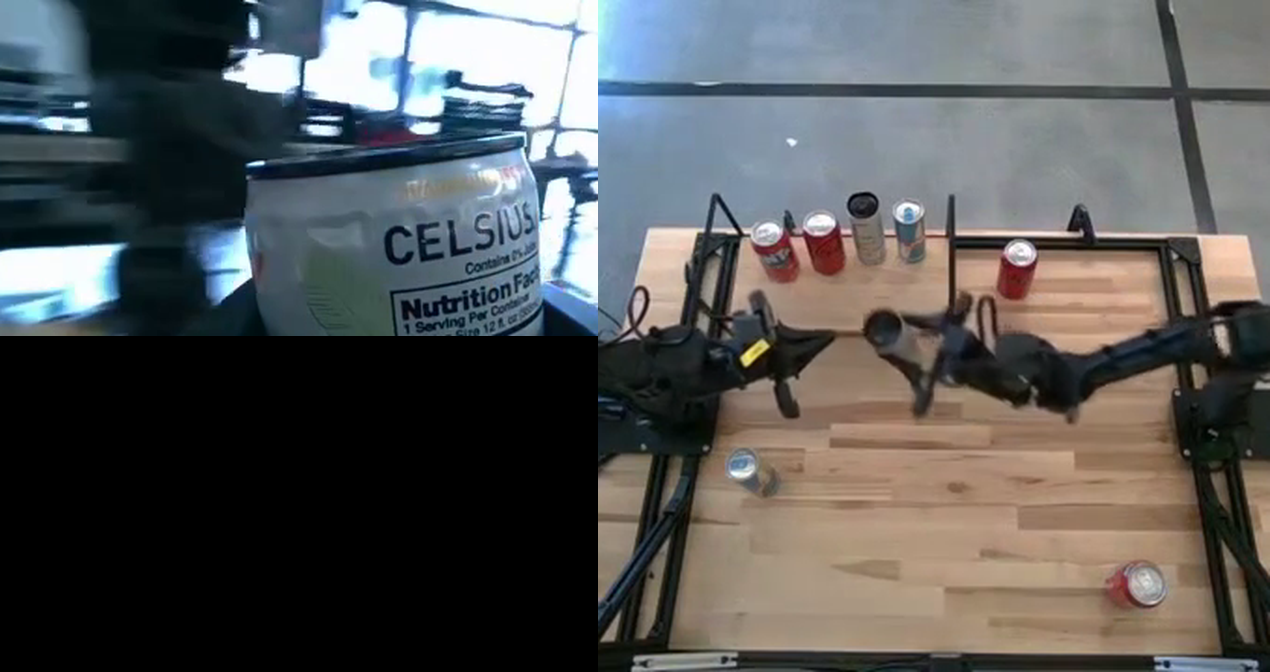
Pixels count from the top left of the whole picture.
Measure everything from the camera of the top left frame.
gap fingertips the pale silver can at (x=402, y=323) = 3.6 cm
